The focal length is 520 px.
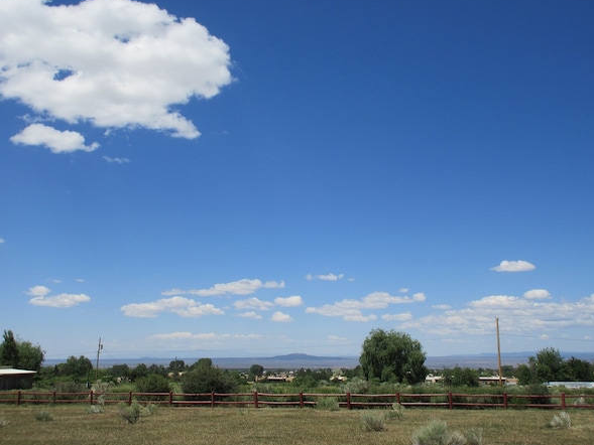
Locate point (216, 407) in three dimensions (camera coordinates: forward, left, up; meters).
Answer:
(27.81, 4.37, -10.04)

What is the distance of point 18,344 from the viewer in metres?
76.8

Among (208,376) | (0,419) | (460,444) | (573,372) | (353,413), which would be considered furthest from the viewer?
(573,372)

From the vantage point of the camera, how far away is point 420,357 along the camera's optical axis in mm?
52418

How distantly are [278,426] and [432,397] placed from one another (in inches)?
500

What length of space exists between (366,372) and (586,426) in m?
37.0

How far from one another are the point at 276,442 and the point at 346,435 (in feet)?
8.17

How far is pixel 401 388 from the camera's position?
32.5 metres

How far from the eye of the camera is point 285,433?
17.1m

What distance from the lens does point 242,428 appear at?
18.6 m

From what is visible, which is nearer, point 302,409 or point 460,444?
point 460,444

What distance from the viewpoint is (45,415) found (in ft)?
72.1

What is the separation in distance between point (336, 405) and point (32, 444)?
14.7 metres

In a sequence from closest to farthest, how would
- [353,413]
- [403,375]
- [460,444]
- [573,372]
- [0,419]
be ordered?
[460,444]
[0,419]
[353,413]
[403,375]
[573,372]

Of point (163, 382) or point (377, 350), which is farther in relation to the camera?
point (377, 350)

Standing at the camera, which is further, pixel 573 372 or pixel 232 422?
pixel 573 372

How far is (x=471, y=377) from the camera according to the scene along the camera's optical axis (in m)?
60.4

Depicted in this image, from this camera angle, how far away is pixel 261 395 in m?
29.8

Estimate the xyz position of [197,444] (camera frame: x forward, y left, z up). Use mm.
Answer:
(14923, 2902, -6475)

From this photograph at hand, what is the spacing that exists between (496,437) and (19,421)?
18.8 metres

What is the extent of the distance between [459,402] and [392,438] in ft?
47.5

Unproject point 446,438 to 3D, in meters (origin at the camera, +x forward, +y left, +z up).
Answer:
(11.93, -3.44, -5.01)

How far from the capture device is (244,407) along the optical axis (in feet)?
91.6
